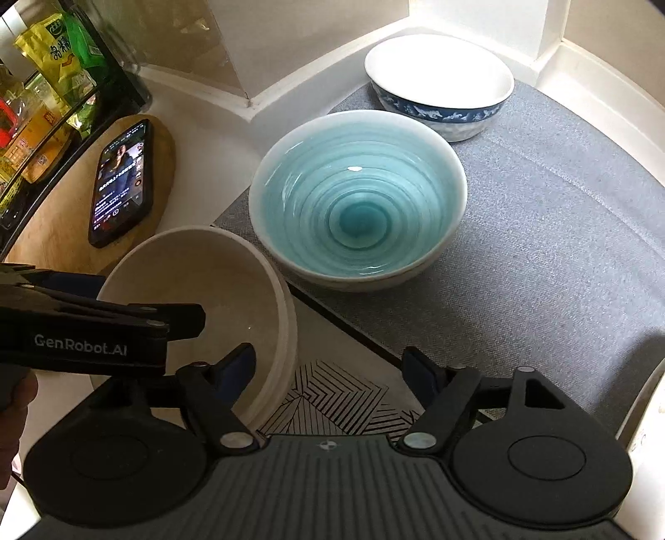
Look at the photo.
Depth reading at the surface at (x=350, y=40) in meters?
0.236 m

Estimate the distance between the camera and the surface at (x=437, y=455). Measure in meters.
0.054 m

Can you estimate how far the surface at (x=350, y=40) is from the surface at (x=284, y=60) in meters?
0.082 m

what is distance of the surface at (x=510, y=116) to the camera
Measure in meters.
0.230 m

What is the distance between the camera and the surface at (x=284, y=60) in meters?
0.208 m

Based on this photo, what's the distance between the surface at (x=171, y=200) and the surface at (x=353, y=55) in meters?
0.224 m

